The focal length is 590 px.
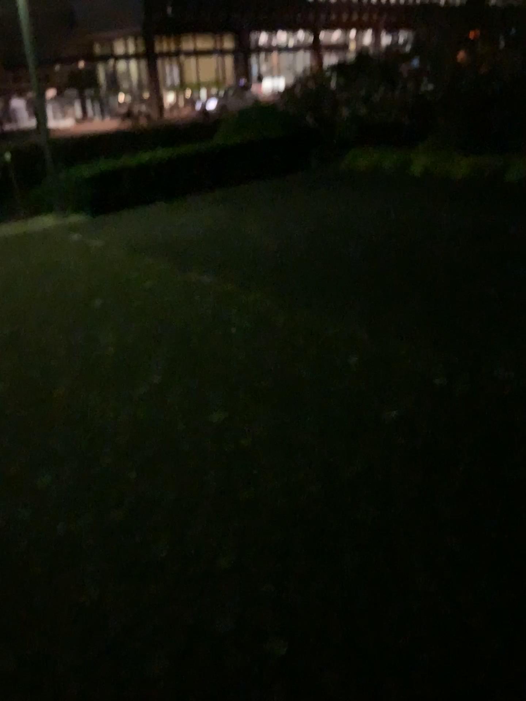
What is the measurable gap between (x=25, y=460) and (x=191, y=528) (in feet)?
3.39

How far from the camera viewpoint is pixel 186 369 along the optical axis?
12.1ft

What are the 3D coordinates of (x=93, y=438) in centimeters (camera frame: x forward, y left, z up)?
(305, 87, -49)

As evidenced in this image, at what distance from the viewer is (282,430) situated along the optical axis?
3.01m

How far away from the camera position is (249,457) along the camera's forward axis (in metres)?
2.82

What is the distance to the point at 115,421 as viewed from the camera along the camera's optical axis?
318 cm

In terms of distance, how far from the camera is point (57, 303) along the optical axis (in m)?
4.98

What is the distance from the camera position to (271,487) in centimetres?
261

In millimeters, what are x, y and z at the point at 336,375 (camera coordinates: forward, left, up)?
(3484, -441, -190)

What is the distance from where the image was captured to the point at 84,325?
4453 millimetres

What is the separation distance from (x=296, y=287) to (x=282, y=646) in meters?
3.33

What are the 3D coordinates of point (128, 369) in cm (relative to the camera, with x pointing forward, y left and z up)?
(372, 83, -17)

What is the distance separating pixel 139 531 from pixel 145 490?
0.84 ft

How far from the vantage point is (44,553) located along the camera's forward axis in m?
2.34

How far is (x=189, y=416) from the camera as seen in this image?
125 inches
